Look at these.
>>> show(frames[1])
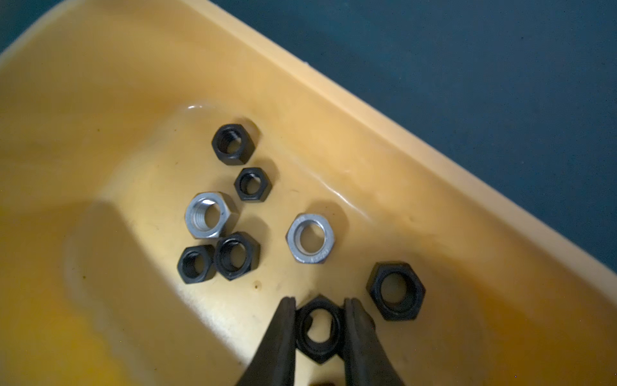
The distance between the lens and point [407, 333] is 0.109 m.
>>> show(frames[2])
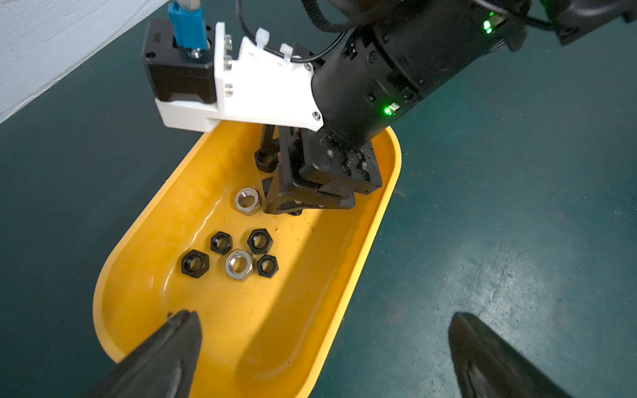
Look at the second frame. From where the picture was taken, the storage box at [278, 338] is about 0.237 m away.
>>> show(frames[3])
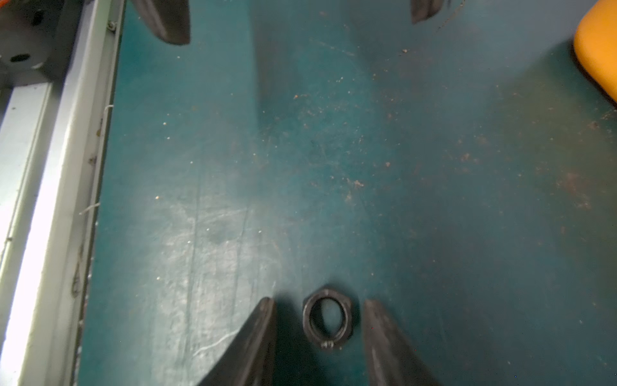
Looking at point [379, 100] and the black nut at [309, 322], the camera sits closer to the black nut at [309, 322].
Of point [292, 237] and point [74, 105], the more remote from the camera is point [74, 105].
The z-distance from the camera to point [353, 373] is 0.092 m.
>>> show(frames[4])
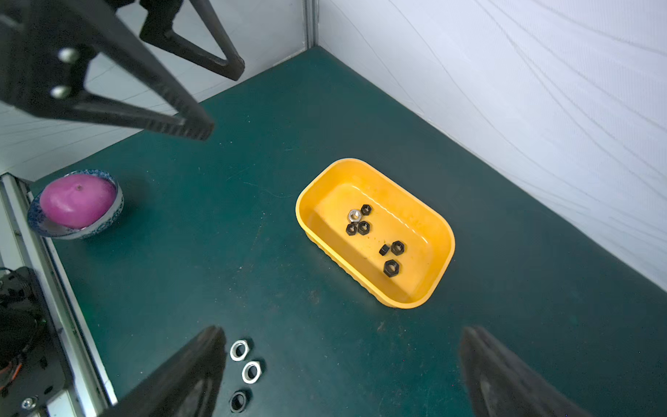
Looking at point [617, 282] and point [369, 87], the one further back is point [369, 87].
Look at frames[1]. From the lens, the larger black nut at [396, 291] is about 0.112 m away.
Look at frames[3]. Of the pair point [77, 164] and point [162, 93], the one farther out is point [162, 93].
